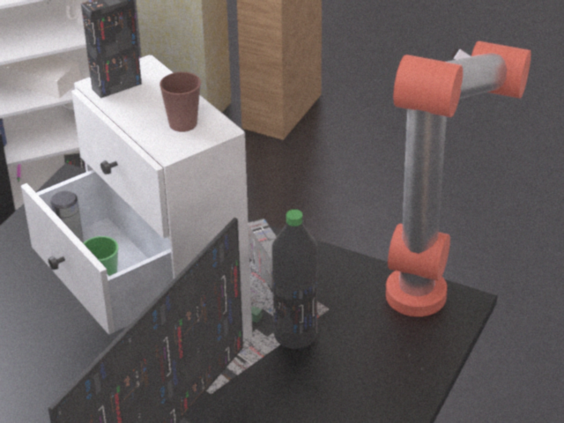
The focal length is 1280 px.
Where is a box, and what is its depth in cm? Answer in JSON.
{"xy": [111, 46], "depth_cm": 233.3}
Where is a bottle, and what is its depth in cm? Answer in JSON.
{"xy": [294, 284], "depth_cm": 246.6}
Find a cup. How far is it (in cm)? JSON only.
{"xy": [181, 100], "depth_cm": 224.3}
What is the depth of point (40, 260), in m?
2.795
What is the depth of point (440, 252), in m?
2.553
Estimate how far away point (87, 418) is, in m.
2.010
